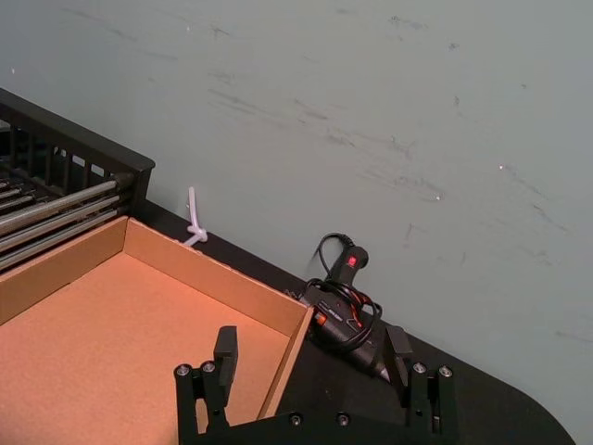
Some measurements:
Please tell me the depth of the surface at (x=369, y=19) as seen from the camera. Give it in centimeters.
33.1 cm.
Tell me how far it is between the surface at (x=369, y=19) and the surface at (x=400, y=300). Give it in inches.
11.6 in.
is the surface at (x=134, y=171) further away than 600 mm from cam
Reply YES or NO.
NO.
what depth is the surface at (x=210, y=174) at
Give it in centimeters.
43.6 cm.
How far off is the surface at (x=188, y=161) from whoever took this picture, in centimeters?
43.9 cm.
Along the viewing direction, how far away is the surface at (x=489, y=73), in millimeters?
318 mm.
